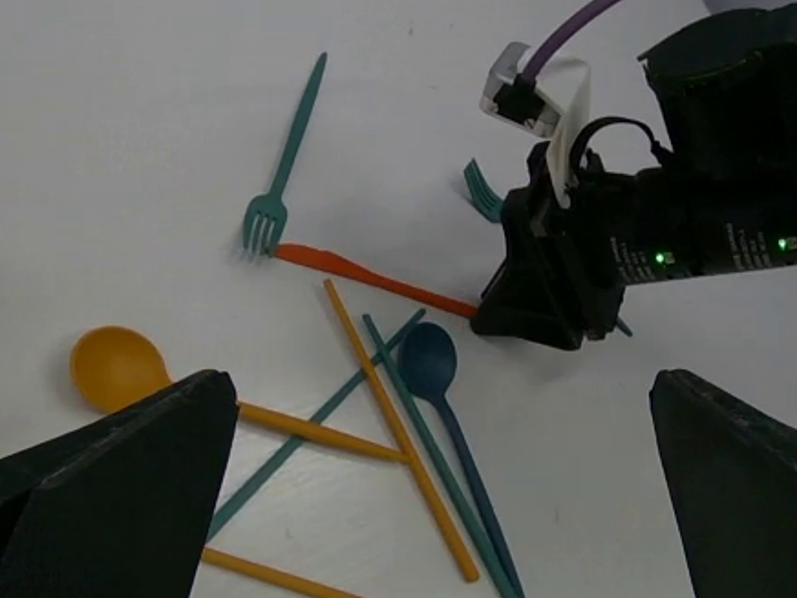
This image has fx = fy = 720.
Q: Which way across the photo must the teal fork at (267, 213) be dragged so that it reaches the orange stick at (425, 485)? Answer right or left.
A: right
Q: Assuming the gripper does not move, does the blue spoon at (425, 350) need to slide leftward to line up with it? Reply YES or NO.
A: NO
Q: If the gripper moves 20 cm straight forward, do its fingertips overshoot the position level with the blue spoon at (425, 350)? Reply YES or NO.
A: YES
Q: Moving the teal fork at (267, 213) toward the blue spoon at (425, 350): up or down, as seen in the picture?
A: down
Q: To be placed on the orange stick at (425, 485), does the blue spoon at (425, 350) have to go down or up in the frame?
A: down
